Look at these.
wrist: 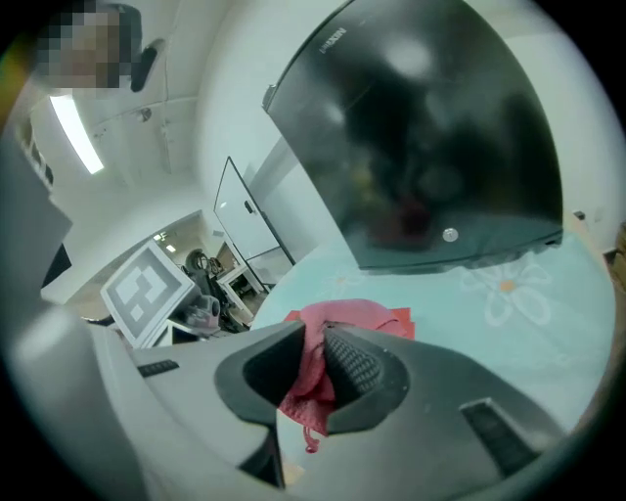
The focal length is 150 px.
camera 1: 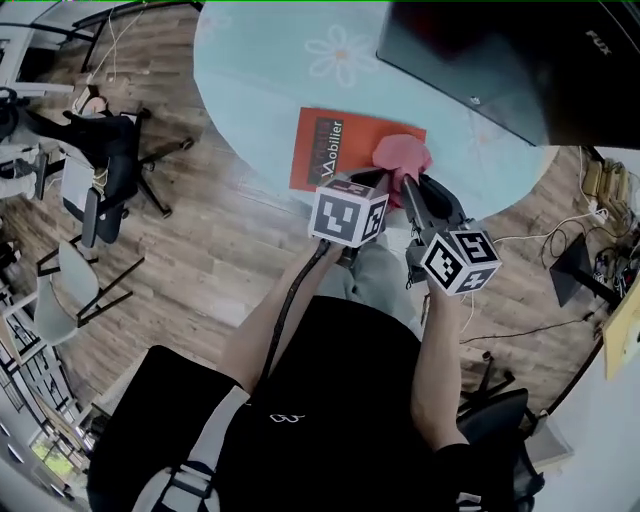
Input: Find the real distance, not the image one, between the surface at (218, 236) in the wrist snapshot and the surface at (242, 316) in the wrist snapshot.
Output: 1.64m
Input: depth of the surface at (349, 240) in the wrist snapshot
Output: 0.31m
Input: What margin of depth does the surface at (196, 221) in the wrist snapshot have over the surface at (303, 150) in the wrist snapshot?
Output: 2.81m
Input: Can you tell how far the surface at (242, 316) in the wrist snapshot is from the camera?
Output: 2.26m
